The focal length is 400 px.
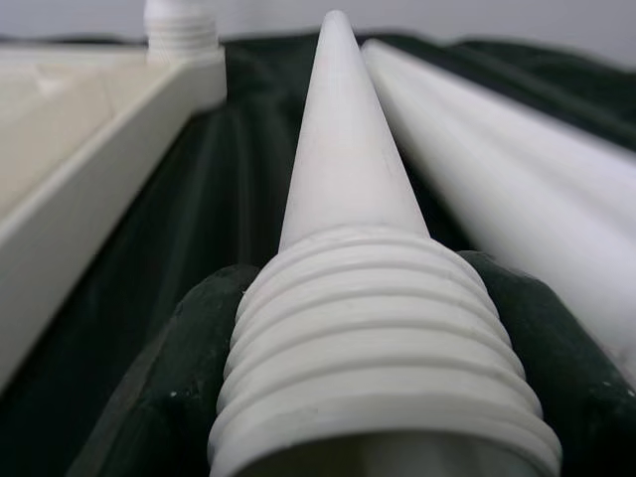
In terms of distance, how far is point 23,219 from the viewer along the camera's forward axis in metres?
0.126

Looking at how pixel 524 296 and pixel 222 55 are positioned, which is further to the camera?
pixel 222 55

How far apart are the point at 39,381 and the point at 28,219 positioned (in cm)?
5.4

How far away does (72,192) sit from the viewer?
0.497ft

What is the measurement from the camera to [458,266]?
0.067 m

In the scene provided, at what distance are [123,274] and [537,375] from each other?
163 millimetres

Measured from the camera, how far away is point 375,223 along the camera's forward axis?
0.080 metres

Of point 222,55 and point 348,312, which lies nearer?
point 348,312

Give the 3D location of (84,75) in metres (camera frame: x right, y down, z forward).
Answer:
(-0.149, -0.099, 0.256)

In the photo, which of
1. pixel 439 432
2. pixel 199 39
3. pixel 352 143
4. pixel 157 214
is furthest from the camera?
pixel 199 39

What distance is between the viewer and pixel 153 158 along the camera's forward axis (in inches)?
9.33

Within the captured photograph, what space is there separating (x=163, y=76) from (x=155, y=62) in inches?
1.67

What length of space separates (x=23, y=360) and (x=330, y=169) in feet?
0.408

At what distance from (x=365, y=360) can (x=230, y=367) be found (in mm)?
20

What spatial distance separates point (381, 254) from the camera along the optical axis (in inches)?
2.48

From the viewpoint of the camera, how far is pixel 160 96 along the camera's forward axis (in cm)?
24.4

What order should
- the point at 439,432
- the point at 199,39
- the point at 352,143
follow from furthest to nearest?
the point at 199,39, the point at 352,143, the point at 439,432

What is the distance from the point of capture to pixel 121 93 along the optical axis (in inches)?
11.52

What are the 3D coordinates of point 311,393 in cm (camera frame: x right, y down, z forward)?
(-0.1, 2.2, 5.5)

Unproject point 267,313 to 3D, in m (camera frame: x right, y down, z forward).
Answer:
(-0.008, 0.013, 0.061)

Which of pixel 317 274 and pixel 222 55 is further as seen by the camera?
pixel 222 55

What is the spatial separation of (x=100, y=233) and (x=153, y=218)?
0.029 metres

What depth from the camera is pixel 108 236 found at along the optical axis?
0.620ft
